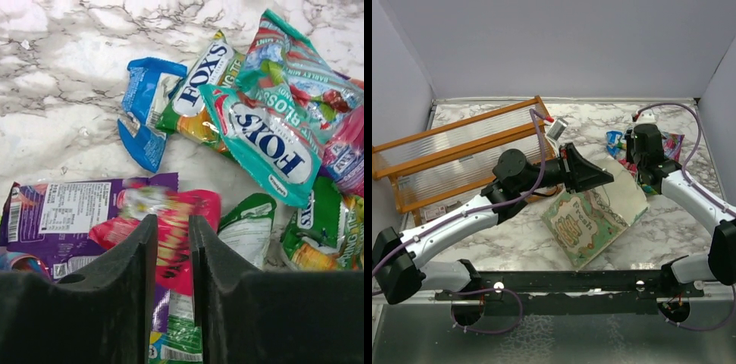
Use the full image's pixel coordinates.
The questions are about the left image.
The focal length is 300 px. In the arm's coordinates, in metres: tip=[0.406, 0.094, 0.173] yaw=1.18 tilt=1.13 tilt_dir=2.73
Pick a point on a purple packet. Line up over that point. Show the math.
Purple packet: at (72, 212)
Going straight down, the gripper lands at: (168, 239)
Error right in the image: about -0.087 m
Error up in the image: about 0.022 m
Image right, in the arm's axes = (cos(yaw), sin(yaw)) = (cos(1.18), sin(1.18)) = (0.381, 0.925)
Image up, in the arm's axes = (-sin(yaw), cos(yaw)) = (-0.925, 0.381)
Move = error right * image right + error up * image up = -0.087 * (0.381, 0.925) + 0.022 * (-0.925, 0.381) = (-0.053, -0.072) m
Target = tip + move = (0.406, 0.094) + (-0.053, -0.072) = (0.353, 0.022) m
Distance to move = sqrt((-0.053)^2 + (-0.072)^2) = 0.089 m
Lined up before moving (within 0.02 m)? 0.089 >= 0.02, so no
